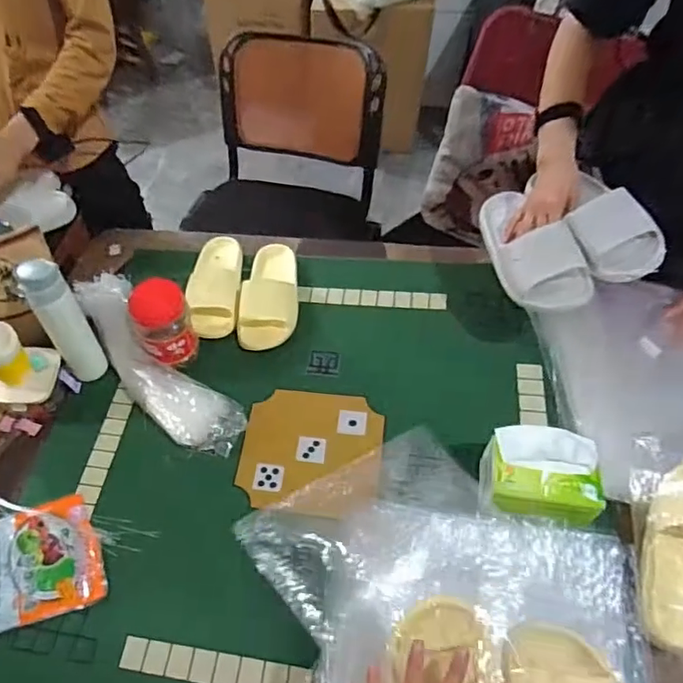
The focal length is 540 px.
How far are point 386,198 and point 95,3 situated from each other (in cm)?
115.9

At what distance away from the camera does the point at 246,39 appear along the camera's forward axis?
1.425 metres

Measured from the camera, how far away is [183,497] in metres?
0.738

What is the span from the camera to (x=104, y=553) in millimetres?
675

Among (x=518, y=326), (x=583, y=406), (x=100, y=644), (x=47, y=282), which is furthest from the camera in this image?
(x=518, y=326)

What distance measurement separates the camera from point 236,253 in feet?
3.423

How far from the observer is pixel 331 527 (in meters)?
0.674

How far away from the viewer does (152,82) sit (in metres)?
2.387

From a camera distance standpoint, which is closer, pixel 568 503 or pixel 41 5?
pixel 568 503

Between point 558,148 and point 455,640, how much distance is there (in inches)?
28.03

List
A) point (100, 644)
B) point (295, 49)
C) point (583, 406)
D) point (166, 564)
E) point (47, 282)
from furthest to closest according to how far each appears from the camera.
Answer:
point (295, 49) > point (583, 406) > point (47, 282) > point (166, 564) > point (100, 644)

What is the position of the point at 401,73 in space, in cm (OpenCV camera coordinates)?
(17.9, -86.8, 200.2)

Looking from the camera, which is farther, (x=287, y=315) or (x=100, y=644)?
(x=287, y=315)

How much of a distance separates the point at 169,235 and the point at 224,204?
451 mm

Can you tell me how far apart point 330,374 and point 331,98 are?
87.7 cm

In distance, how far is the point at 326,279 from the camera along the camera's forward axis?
1.018m

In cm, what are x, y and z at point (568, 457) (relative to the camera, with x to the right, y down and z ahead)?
(27.8, 15.0, 70.3)

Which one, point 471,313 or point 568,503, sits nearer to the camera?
point 568,503

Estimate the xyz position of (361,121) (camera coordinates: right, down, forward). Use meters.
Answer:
(0.036, -0.531, 1.462)

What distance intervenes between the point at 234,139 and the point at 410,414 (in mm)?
1020

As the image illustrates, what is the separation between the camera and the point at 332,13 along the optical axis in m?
1.942

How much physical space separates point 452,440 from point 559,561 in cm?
21.5

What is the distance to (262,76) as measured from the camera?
1458 mm
